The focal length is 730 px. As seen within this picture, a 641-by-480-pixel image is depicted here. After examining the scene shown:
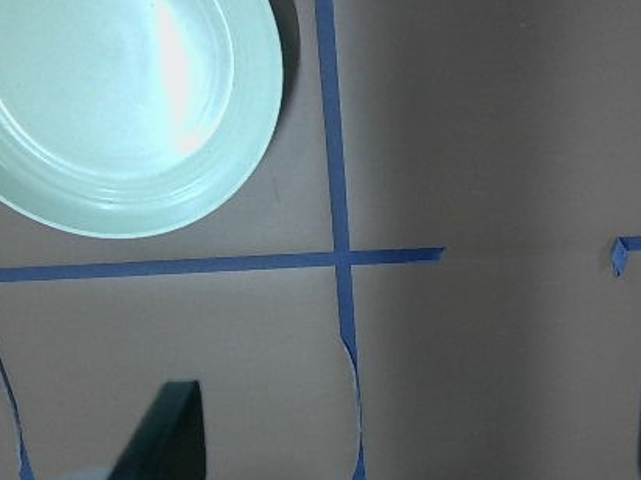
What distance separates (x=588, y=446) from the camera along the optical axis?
0.500 meters

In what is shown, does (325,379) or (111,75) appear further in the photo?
(325,379)

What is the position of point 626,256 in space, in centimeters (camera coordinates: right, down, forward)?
(18.6, 1.0, 43.4)

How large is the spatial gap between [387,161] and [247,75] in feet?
0.308

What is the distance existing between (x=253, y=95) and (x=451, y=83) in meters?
0.110

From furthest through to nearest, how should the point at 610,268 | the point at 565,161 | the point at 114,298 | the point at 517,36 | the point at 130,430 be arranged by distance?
the point at 130,430, the point at 114,298, the point at 610,268, the point at 565,161, the point at 517,36

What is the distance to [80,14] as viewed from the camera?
0.395 m

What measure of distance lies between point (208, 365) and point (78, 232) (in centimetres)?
12.6

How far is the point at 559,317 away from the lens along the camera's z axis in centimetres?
45.8

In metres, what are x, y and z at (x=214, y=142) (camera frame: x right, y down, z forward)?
(-0.060, -0.055, 0.415)

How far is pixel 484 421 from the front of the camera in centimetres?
49.7

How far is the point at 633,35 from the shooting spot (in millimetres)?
381

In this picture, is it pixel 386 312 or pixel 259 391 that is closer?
pixel 386 312

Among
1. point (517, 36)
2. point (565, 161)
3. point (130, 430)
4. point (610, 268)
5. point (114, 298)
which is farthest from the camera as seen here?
point (130, 430)

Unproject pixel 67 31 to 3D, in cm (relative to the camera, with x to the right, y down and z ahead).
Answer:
(-13.6, -11.3, 40.0)

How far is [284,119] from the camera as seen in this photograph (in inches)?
16.38

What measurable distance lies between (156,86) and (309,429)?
0.253 meters

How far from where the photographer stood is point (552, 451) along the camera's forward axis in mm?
504

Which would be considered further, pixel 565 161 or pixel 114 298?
pixel 114 298

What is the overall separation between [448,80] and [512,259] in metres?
0.120

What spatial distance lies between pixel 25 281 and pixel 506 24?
0.332 m

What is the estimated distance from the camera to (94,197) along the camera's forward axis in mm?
432

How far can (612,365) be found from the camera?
1.545 ft
